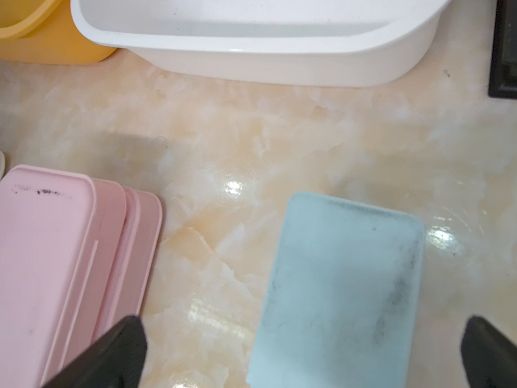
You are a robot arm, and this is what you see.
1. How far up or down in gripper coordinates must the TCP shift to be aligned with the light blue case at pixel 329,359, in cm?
Down 4.1 centimeters.
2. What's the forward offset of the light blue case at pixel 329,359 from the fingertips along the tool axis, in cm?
2.2 centimeters.
